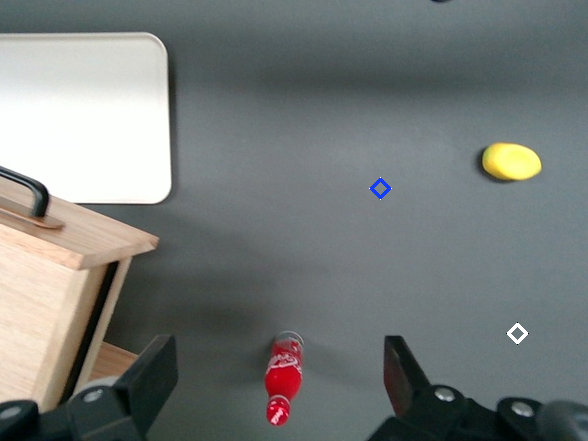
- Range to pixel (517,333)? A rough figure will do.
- 60 cm.
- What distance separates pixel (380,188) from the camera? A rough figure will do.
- 58 cm.
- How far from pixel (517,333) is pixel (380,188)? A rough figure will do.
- 35 cm.
